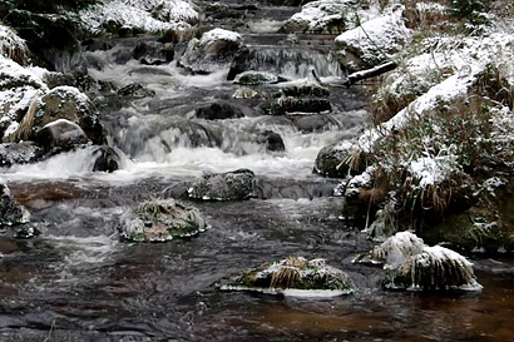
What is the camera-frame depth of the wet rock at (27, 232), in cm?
739.1
